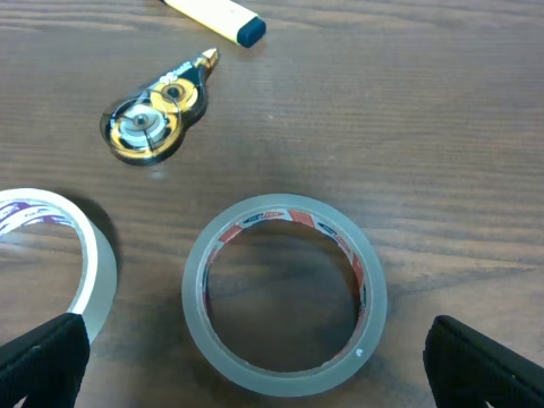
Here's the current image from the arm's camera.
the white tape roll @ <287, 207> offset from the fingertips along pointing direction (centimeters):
9.6
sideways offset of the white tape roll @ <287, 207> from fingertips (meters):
0.018 to the right
